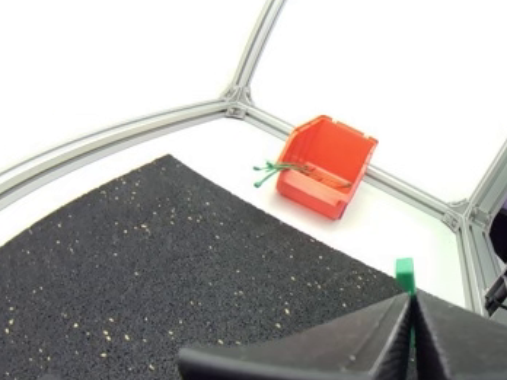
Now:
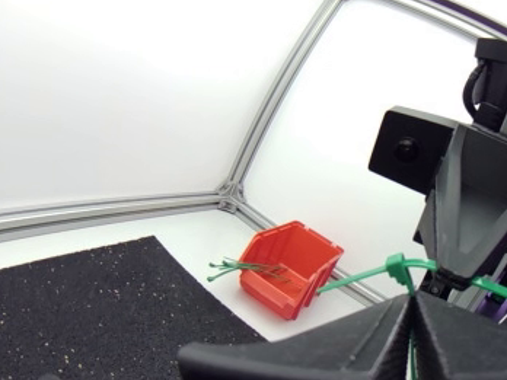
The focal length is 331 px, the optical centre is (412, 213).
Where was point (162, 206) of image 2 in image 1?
[168, 121]
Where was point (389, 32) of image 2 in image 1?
out of view
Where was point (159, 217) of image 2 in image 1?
[168, 134]
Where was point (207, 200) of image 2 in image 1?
[214, 108]
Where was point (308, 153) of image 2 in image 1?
[324, 45]
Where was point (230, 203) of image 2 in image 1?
[239, 108]
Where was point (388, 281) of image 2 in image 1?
[419, 172]
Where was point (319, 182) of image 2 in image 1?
[339, 74]
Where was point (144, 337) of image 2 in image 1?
[194, 271]
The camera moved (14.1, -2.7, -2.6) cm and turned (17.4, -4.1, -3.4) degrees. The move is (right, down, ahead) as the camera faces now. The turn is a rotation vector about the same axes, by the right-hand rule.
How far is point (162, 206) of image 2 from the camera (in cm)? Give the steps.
Same point in image 1: (168, 121)
Lens distortion: too large to triangulate
Depth by eye ≈ 61.3 cm
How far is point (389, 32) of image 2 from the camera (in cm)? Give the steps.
Same point in image 1: out of view, so can't triangulate
Depth by eye ≈ 80.6 cm
